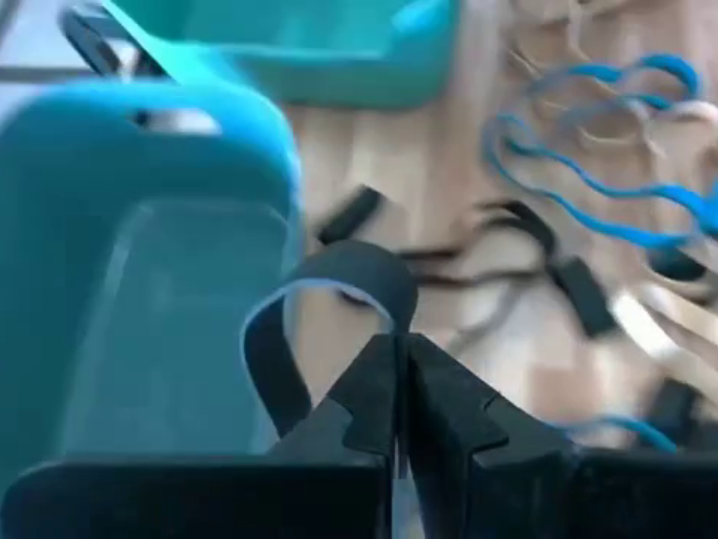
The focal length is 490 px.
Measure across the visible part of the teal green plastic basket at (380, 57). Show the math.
Actual size ≈ 22.5 cm
Edge pixels: (150, 53), (450, 53)
Size in the image = 450 - 150 = 300 px
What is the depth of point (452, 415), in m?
0.068
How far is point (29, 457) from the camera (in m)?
0.306
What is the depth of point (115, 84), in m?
0.283
